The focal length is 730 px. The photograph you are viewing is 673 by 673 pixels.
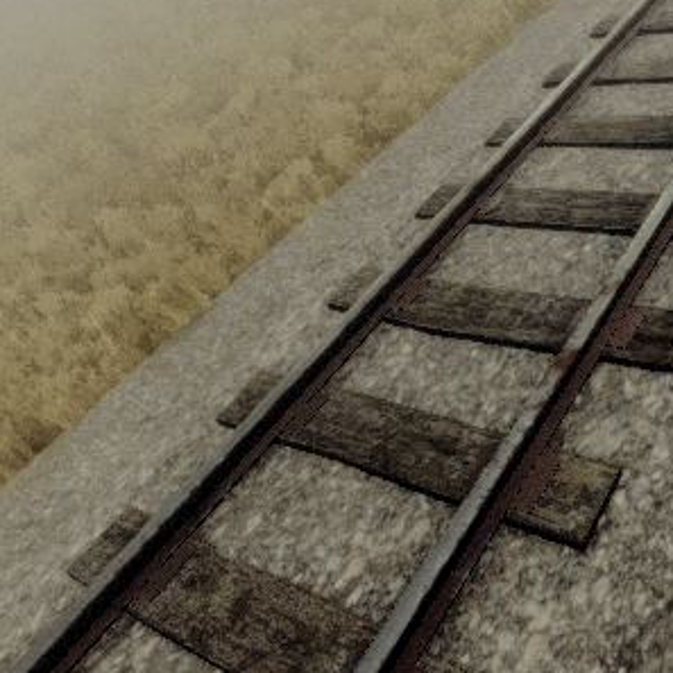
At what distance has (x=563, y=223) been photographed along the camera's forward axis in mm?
5168

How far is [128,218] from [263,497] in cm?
579

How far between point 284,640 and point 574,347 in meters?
2.11

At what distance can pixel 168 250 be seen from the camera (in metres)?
7.80

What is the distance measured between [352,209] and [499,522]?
414 cm

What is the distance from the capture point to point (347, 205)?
700 cm

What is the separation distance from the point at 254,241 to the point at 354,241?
1287 millimetres

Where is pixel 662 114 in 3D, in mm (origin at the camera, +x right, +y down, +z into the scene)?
(2811, -1889, 6070)

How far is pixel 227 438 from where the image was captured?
4239 millimetres

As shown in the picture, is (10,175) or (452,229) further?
(10,175)

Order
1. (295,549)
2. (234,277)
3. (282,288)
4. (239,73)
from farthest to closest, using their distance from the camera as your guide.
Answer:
(239,73), (234,277), (282,288), (295,549)

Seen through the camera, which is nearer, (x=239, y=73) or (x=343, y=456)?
(x=343, y=456)

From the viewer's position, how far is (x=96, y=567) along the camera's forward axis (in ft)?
13.2

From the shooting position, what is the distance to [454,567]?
322cm

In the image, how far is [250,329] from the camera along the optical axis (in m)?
5.82

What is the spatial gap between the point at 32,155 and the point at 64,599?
1035 centimetres

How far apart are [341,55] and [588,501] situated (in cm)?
936

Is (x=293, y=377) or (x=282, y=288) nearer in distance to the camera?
(x=293, y=377)

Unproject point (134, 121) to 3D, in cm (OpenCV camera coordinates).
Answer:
(-328, -354, 1253)

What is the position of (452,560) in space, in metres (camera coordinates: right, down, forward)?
(0.52, 0.99, 3.12)

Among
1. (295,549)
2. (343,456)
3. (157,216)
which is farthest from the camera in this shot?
(157,216)

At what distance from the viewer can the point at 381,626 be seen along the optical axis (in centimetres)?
296

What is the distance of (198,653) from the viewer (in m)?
3.38
